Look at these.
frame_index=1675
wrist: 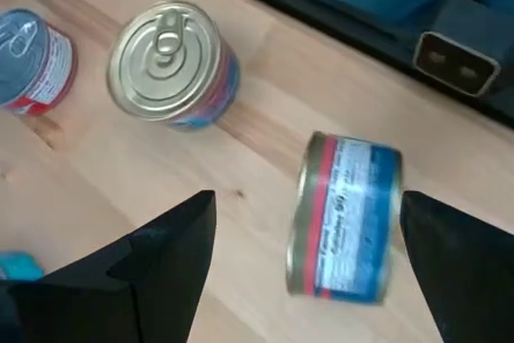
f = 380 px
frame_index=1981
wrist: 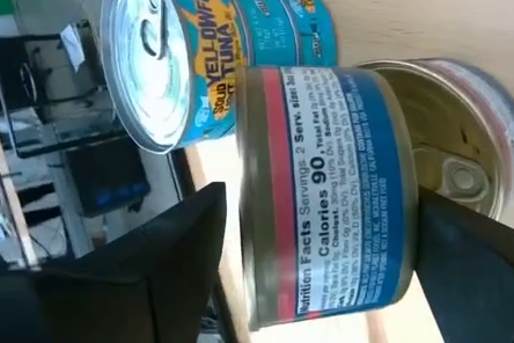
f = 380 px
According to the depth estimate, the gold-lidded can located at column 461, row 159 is 12.7 centimeters from the camera.
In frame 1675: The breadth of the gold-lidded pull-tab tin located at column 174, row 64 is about 8.8 centimeters.
